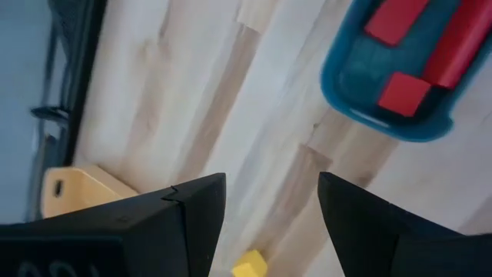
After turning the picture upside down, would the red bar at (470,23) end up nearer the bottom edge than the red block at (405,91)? yes
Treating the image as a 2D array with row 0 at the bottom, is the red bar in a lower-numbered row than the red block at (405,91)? no
